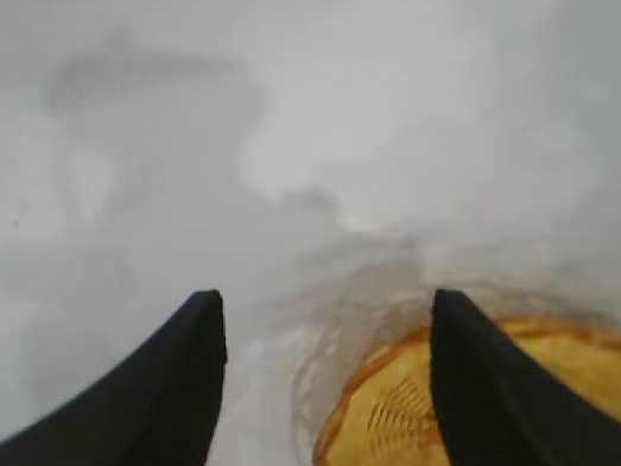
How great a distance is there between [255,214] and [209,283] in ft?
0.107

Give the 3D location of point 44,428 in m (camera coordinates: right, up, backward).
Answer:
(-0.032, -0.024, -0.078)

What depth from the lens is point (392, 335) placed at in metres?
0.253

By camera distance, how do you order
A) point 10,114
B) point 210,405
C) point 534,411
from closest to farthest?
point 534,411, point 210,405, point 10,114

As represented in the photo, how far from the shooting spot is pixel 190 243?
0.794ft

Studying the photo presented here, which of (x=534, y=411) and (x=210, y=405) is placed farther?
(x=210, y=405)

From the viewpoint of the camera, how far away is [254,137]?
24.0 cm

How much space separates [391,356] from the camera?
253 mm

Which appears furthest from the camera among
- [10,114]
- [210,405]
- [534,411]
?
[10,114]

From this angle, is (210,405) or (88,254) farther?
(88,254)

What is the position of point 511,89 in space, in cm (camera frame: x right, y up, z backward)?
(8.2, 5.8, -24.6)

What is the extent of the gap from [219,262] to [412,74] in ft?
0.352

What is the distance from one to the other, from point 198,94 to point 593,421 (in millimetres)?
193

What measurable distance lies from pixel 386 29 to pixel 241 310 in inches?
4.96

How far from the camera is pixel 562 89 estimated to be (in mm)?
248

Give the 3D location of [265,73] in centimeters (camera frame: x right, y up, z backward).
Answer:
(-1.8, 6.3, -23.8)

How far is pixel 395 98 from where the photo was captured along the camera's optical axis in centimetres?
24.3

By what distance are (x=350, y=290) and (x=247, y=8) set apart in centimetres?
11.8

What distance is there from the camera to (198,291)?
118 mm

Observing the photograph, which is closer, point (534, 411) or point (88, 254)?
point (534, 411)

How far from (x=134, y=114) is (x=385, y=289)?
0.120 meters

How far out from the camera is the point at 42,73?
0.761 feet

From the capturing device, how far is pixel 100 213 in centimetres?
23.8
